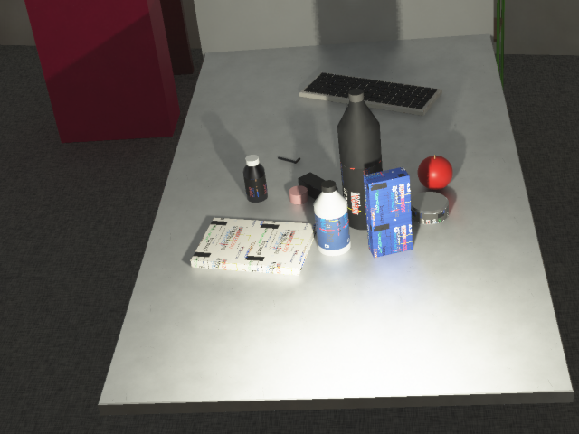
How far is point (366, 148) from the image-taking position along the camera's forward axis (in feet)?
6.887

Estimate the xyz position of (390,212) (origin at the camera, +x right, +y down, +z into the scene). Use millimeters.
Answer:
(204, -8, 2071)

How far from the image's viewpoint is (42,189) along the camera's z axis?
3.970 metres

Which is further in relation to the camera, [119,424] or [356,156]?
[119,424]

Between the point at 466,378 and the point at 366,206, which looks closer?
the point at 466,378

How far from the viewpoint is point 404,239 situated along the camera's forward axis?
6.936ft

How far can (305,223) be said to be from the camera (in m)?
2.221

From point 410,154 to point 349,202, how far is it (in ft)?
1.098

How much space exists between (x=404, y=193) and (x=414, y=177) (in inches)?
12.57

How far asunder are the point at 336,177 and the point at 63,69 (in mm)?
2012

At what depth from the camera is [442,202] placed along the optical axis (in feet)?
7.229

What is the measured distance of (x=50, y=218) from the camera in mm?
3790

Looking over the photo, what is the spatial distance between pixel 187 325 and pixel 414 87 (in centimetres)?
103.7

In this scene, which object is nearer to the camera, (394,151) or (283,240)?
(283,240)

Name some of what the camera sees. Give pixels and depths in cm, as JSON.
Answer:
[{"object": "cylinder", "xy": [298, 194], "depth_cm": 230.9}]

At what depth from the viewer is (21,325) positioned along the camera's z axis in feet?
10.737

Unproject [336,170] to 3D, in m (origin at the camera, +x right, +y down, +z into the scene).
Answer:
(0.110, -0.110, 2.427)

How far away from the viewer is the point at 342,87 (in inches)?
108.14
